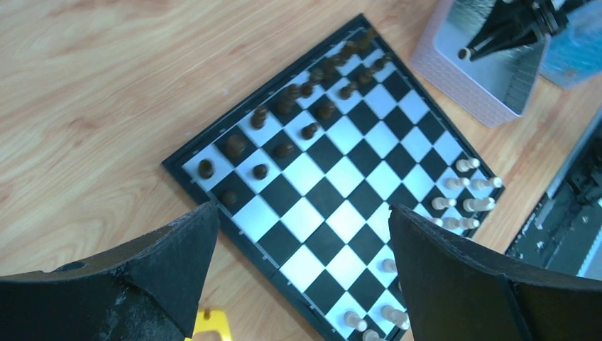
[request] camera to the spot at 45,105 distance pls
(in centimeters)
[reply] 29.4
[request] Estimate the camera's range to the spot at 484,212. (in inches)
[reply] 16.1
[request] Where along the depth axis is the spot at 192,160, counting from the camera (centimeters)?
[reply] 30.8
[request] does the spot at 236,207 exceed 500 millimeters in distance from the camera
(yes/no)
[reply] no
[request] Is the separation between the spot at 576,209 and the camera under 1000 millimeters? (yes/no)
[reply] yes
